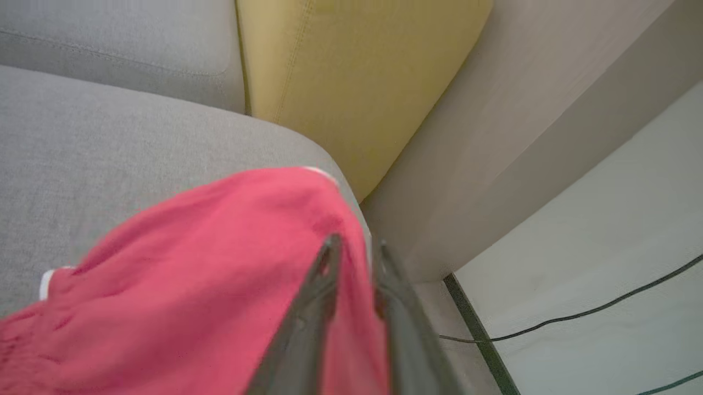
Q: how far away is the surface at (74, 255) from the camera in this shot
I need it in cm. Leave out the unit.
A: 15.3
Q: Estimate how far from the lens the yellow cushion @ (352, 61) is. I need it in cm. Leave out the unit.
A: 39.7
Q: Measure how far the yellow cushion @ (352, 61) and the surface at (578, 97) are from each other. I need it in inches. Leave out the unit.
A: 11.9
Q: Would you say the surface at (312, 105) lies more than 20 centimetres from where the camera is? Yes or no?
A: yes
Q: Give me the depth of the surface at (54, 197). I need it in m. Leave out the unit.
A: 0.167
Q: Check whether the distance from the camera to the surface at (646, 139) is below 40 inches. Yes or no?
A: yes
